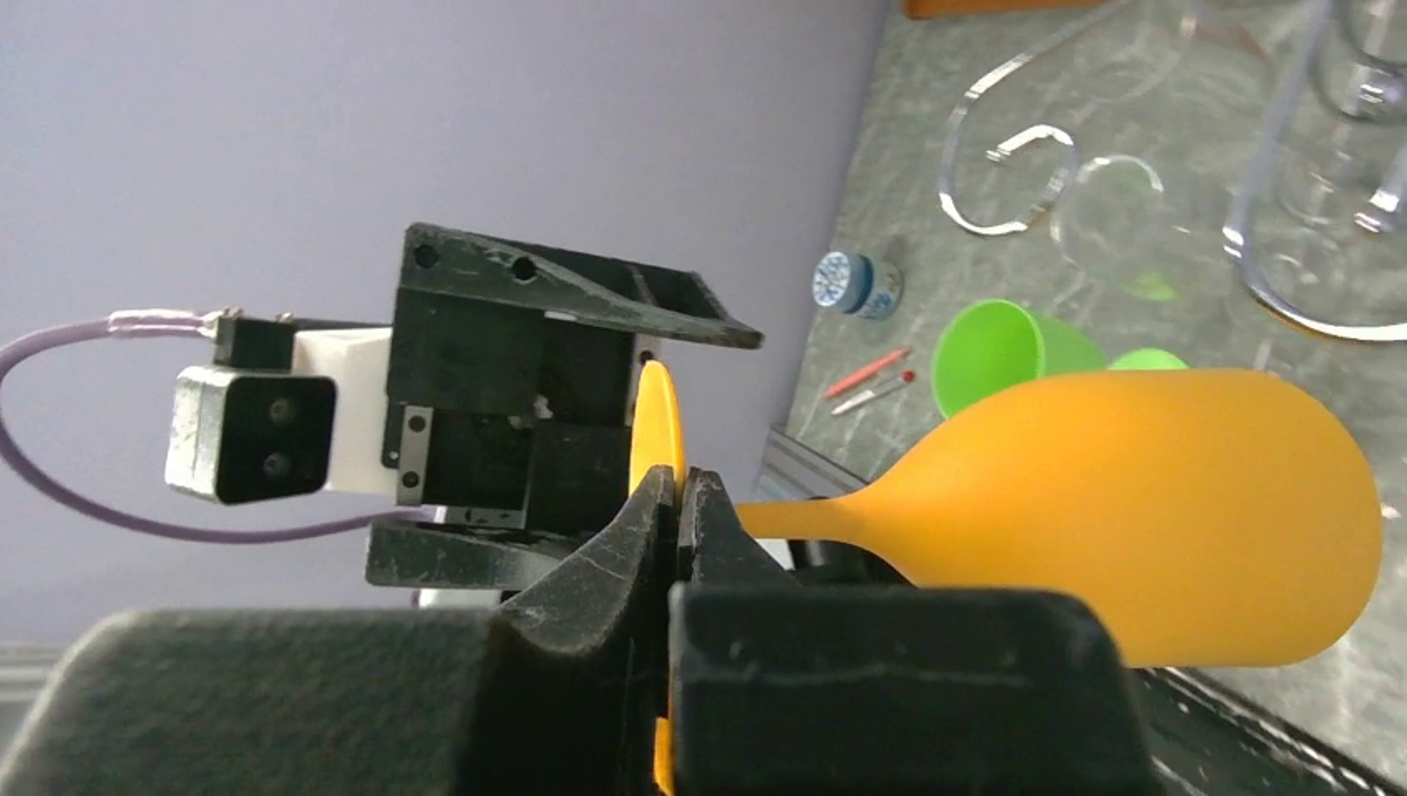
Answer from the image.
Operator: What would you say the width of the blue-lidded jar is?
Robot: The blue-lidded jar: about 2.4 inches.
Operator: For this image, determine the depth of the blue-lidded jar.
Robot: I'd estimate 28.9 inches.
